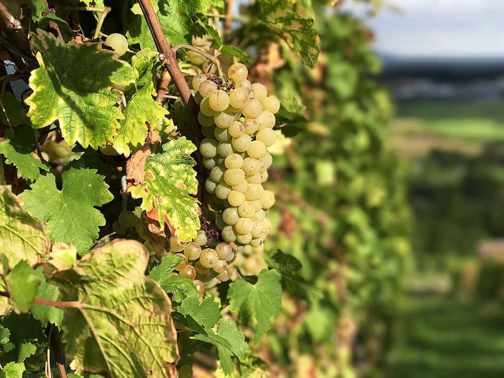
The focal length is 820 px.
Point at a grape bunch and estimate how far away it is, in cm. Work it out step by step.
Pixel: (237, 152)
Opposite edges: (230, 67), (245, 245)
Size in the image = √((245 − 230)² + (245 − 67)²) = 179 px
Physical size ≈ 15.7 cm
Depth = focal length × physical size / size in the image = 820 × 15.7 / 179 = 71.9 cm
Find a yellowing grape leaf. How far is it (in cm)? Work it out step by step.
Pixel: (117, 314)
Opposite edges: (88, 253), (145, 376)
Size in the image = √((145 − 88)² + (376 − 253)²) = 136 px
Physical size ≈ 10.2 cm
Depth = focal length × physical size / size in the image = 820 × 10.2 / 136 = 61.5 cm
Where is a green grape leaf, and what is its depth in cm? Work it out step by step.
Pixel: (77, 89)
Opposite edges: (39, 29), (105, 144)
Size in the image = √((105 − 39)² + (144 − 29)²) = 133 px
Physical size ≈ 10.5 cm
Depth = focal length × physical size / size in the image = 820 × 10.5 / 133 = 64.7 cm
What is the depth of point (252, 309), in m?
0.772
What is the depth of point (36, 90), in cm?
63.6
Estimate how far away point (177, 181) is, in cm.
68.5
